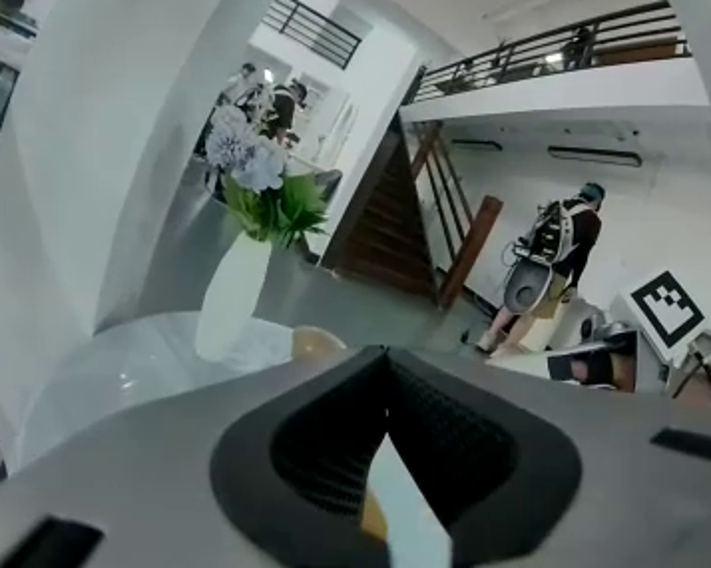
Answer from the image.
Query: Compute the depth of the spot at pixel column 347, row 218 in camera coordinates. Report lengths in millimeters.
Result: Roughly 2430 millimeters.
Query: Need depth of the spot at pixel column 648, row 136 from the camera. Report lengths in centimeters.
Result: Somewhere near 198.8 centimeters.
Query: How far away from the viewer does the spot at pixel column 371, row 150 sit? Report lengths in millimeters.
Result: It's roughly 2261 millimeters from the lens.
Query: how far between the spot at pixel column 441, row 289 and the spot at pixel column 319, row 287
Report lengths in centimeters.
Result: 143.5 centimeters or so.
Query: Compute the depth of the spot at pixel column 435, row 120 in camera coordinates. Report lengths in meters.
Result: The depth is 4.302 meters.
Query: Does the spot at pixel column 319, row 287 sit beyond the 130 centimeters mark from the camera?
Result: yes
